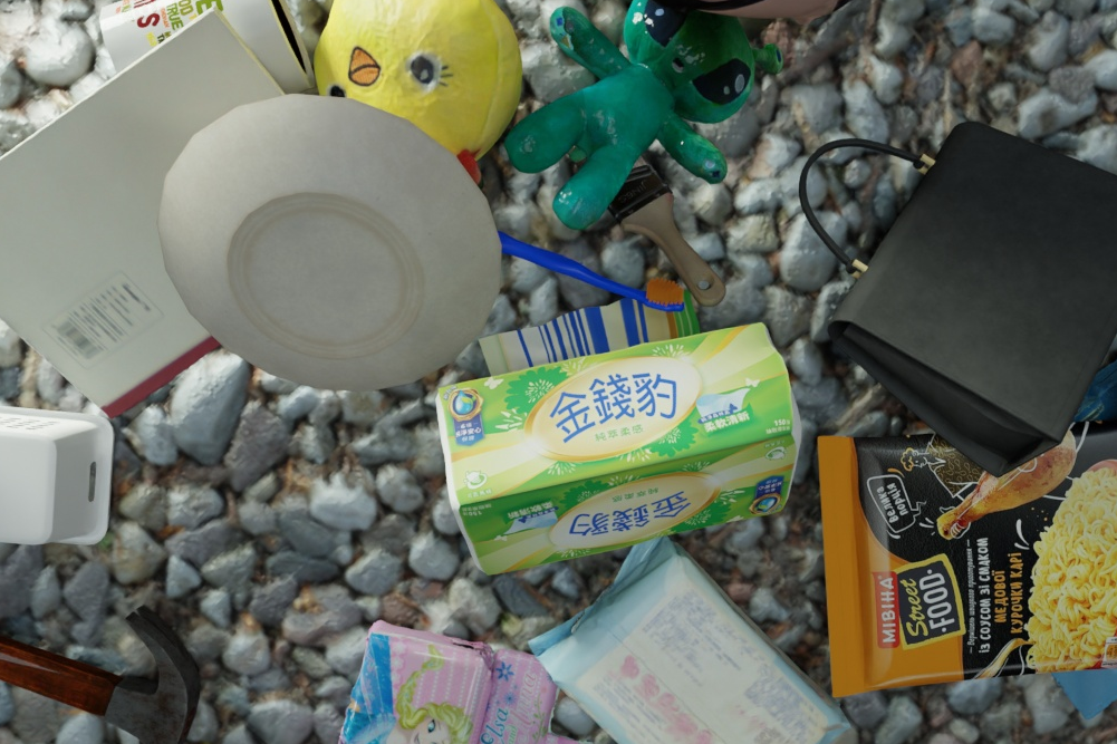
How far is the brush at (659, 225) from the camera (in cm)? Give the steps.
Edges: (624, 182), (719, 303)
True span across the view ≈ 9.2 cm
Span in the image = √((719 - 624)² + (303 - 182)²) = 154 px
Focal length ≈ 1020 px
Depth = focal length · true span / span in the image = 1020 · 9.2 / 154 = 60.9 cm
